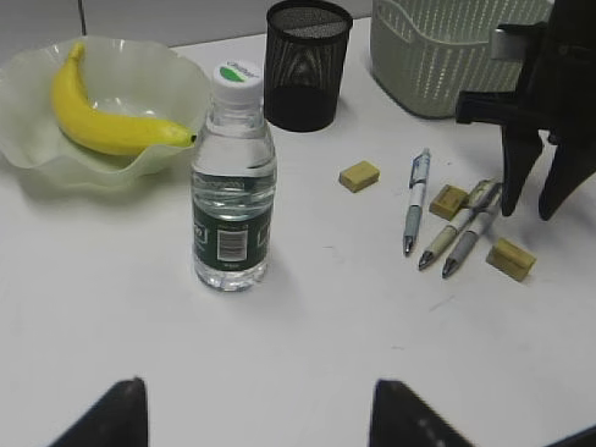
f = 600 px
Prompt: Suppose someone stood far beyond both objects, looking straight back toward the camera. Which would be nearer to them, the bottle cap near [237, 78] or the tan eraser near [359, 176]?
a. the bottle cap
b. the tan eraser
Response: b

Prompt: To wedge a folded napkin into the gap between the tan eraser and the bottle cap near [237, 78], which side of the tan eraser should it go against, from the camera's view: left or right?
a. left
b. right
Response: a

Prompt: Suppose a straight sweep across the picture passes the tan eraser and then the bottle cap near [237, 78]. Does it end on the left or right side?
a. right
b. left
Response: b

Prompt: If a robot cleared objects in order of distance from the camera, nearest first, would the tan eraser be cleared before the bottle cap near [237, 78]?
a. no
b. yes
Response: a

